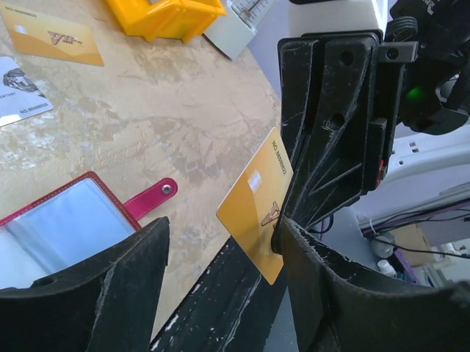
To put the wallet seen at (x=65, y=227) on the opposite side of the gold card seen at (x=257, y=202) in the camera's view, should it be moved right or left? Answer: right
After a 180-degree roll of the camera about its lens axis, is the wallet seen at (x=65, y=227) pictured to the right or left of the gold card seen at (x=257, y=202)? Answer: right
